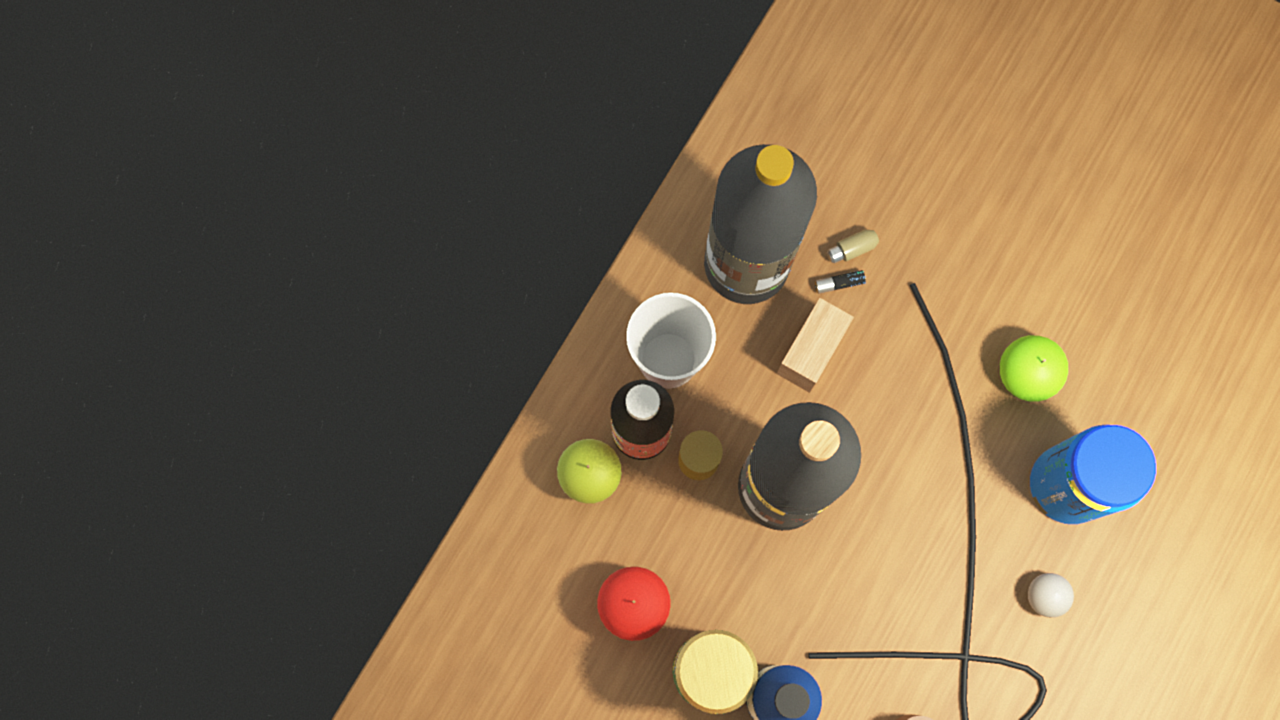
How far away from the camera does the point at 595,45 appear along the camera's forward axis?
2.369 meters

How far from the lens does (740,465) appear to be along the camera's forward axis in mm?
1493

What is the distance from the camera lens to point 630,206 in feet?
7.598

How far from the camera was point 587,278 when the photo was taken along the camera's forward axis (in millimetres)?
2292

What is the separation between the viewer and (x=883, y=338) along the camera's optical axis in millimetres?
1520

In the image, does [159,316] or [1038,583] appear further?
[159,316]

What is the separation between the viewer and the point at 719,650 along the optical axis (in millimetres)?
1349

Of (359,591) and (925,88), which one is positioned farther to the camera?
(359,591)

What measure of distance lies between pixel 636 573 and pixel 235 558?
98.8 cm

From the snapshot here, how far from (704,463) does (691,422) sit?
79mm

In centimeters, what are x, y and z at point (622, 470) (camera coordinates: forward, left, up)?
(149.2, 1.7, -11.0)

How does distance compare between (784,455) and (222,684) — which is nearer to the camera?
(784,455)

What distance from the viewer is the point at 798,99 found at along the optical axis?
5.155ft

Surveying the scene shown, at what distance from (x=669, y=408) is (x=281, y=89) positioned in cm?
123.2

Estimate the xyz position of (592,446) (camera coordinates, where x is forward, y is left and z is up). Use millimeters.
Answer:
(1445, 46, -83)

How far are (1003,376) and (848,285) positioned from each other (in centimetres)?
17.8

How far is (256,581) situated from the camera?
2.198 meters
